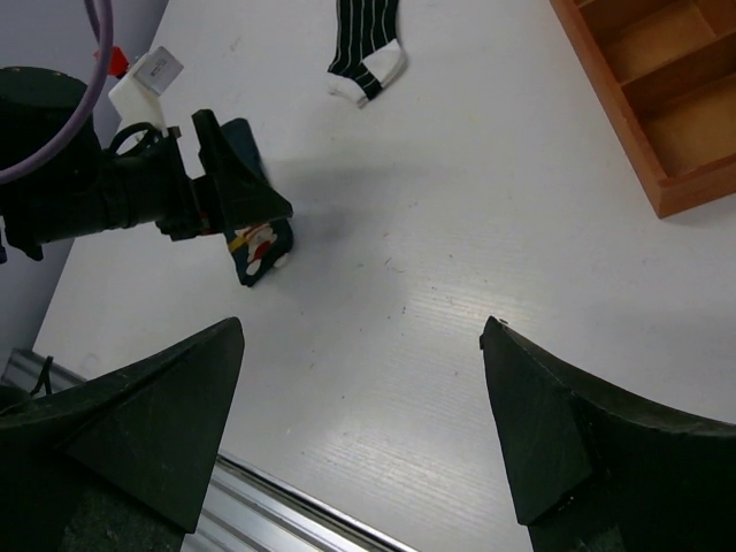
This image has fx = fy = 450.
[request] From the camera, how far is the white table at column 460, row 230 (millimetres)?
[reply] 402 mm
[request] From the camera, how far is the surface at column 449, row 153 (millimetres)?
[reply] 431 mm
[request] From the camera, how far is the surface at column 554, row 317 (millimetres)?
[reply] 342 mm
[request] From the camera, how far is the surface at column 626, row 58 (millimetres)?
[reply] 368 mm
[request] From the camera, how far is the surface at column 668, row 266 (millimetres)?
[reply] 314 mm
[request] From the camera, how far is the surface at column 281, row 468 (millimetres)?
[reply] 426 mm
